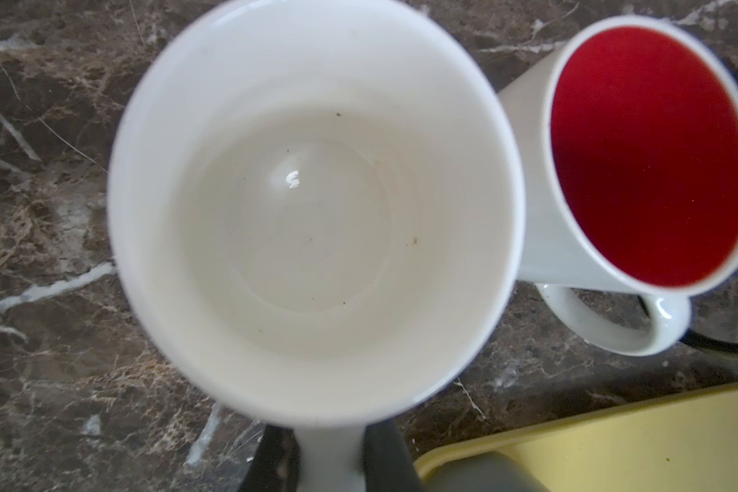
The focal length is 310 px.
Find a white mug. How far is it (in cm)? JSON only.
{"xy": [629, 112], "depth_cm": 12.6}
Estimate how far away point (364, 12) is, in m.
0.061
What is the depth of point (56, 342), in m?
0.135
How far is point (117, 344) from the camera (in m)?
0.139
